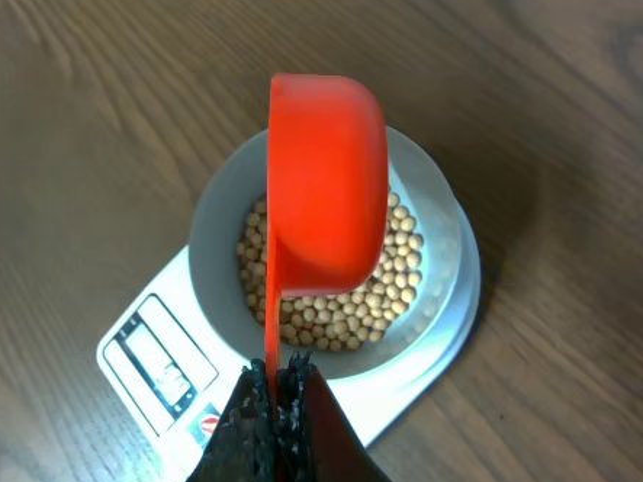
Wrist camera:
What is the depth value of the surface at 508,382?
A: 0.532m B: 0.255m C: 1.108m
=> B: 0.255m
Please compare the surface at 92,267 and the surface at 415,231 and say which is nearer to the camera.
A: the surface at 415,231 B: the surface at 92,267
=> A: the surface at 415,231
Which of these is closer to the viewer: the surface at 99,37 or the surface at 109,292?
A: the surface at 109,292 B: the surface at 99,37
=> A: the surface at 109,292
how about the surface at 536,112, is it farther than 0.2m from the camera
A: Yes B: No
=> A: Yes
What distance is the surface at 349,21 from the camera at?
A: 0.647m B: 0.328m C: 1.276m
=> B: 0.328m
